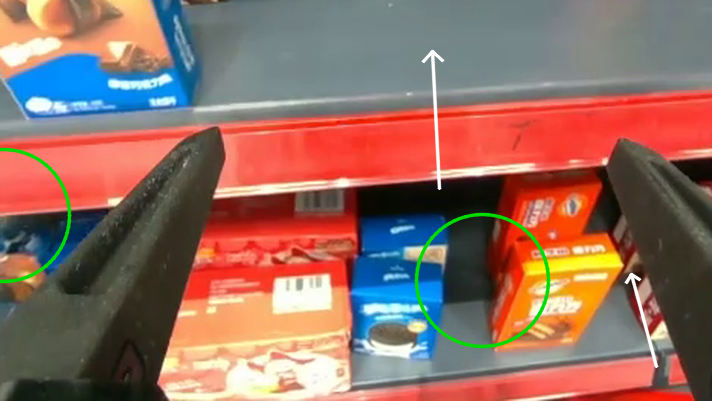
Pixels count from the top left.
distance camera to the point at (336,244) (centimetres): 53.2
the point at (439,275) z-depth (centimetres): 51.3
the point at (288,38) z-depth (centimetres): 30.9
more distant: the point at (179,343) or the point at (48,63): point at (179,343)
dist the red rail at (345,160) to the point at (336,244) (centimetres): 27.3
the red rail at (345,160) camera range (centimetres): 26.8
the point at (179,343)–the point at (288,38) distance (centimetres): 28.2
